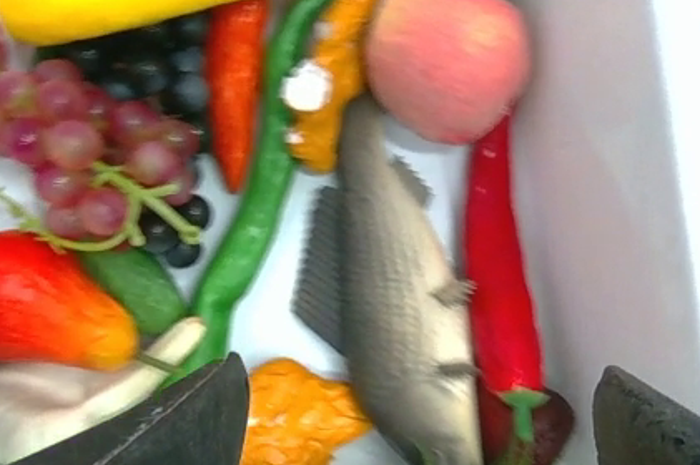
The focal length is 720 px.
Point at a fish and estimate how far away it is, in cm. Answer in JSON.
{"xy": [383, 293], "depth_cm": 32.8}
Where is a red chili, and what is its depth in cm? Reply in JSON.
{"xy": [499, 308], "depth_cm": 32.8}
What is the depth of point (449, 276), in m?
0.337
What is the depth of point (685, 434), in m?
0.102
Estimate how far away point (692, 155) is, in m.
0.233
